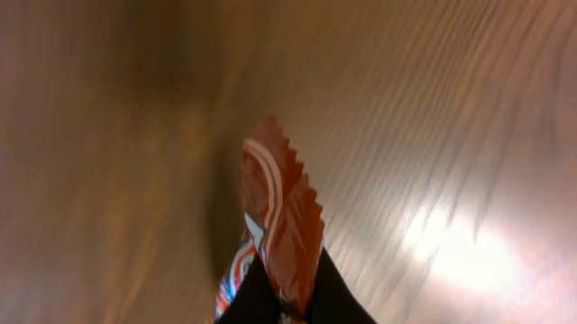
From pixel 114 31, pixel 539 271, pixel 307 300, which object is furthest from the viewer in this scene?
pixel 539 271

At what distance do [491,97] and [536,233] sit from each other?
0.09 meters

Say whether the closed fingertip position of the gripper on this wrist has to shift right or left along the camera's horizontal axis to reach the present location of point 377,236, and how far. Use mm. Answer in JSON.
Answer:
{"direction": "right", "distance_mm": 56}

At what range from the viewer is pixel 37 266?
7.51 inches

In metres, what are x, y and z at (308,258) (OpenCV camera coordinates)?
(0.006, 0.024, 0.070)

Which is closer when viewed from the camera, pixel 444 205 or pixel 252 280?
pixel 252 280

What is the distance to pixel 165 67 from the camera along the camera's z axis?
6.30 inches

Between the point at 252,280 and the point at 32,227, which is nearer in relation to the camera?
the point at 252,280

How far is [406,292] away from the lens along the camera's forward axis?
0.606 feet

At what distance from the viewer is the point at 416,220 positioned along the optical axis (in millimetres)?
174

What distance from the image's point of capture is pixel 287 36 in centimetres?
15.4

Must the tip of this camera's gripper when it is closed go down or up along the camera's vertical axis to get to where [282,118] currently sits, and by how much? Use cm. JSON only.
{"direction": "up", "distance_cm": 5.9}

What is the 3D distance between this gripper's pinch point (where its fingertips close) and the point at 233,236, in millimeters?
92

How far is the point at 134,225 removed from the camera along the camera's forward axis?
18.1 centimetres

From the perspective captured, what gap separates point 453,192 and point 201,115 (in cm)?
15.2

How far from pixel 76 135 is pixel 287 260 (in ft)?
0.54

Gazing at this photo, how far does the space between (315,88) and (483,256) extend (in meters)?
0.14

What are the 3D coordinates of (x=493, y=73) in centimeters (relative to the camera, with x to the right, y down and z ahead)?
(11.1, -4.7, 15.5)

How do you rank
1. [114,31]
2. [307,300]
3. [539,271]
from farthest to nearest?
[539,271]
[114,31]
[307,300]

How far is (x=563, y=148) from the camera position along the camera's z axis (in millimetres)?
162

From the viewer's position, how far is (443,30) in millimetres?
150

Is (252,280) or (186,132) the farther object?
(186,132)

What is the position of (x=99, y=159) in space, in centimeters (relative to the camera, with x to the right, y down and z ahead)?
(-11.1, -0.1, 17.3)

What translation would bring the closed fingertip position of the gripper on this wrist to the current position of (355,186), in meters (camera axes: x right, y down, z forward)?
(0.041, -0.020, 0.076)

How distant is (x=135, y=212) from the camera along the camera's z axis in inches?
7.06

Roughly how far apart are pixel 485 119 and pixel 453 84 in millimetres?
28

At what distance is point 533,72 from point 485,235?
0.10m
